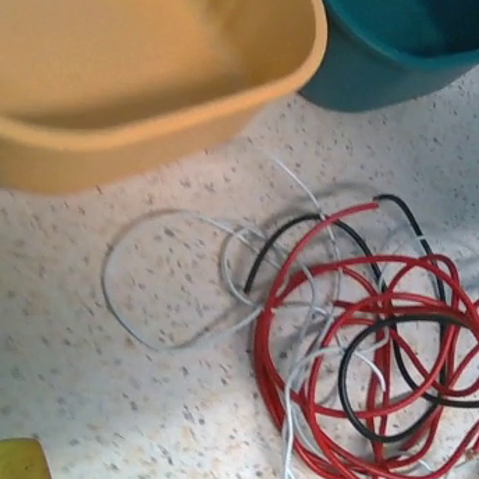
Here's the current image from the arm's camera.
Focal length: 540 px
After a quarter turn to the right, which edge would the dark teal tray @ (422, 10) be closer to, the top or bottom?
bottom
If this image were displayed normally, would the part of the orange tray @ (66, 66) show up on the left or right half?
left
